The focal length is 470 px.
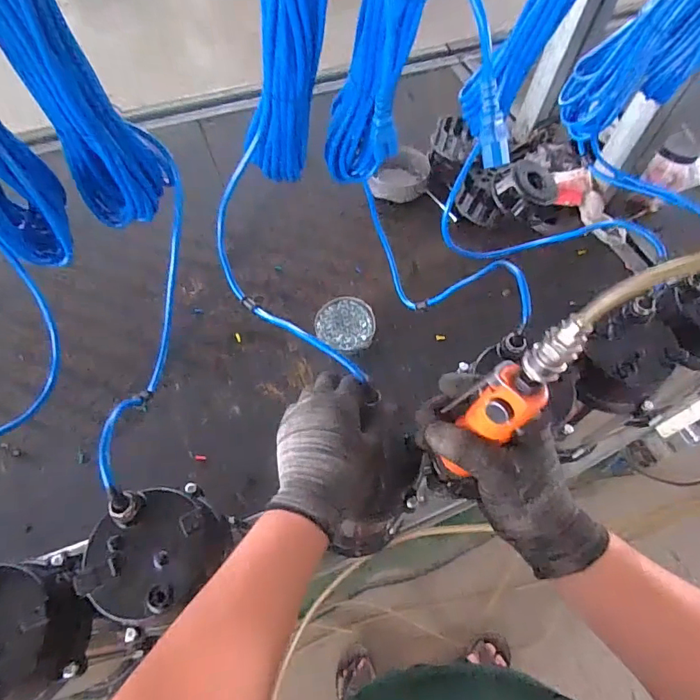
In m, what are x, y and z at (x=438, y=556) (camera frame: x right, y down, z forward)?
(0.256, 0.593, 1.353)

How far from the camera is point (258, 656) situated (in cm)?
31.5

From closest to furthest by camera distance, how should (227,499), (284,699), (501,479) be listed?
(501,479) → (227,499) → (284,699)

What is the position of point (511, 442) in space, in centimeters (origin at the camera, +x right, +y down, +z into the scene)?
(12.2, 7.0, 35.6)

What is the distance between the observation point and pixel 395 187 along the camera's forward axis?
3.252 feet

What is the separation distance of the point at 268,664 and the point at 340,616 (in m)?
1.083

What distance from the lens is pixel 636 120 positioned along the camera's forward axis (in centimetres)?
84.6

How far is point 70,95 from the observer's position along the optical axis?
394 millimetres

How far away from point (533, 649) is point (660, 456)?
72.0cm

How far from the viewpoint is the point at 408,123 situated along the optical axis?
1256 millimetres

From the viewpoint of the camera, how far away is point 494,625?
131.0cm

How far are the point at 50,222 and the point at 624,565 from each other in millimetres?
589

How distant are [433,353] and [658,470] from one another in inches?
45.21

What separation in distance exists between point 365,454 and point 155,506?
8.14 inches

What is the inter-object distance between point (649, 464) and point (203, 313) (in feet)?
4.777

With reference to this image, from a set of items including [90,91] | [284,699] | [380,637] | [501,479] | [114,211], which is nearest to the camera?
[501,479]

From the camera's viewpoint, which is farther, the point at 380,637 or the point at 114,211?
the point at 380,637

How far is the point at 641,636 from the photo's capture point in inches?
13.59

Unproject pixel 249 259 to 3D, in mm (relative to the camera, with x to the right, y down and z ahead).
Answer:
(-197, -177, 922)

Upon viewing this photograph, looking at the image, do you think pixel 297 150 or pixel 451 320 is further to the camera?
pixel 451 320

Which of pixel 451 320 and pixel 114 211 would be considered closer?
pixel 114 211

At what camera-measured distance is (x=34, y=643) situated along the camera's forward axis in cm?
38.7

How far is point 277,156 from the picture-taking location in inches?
21.04
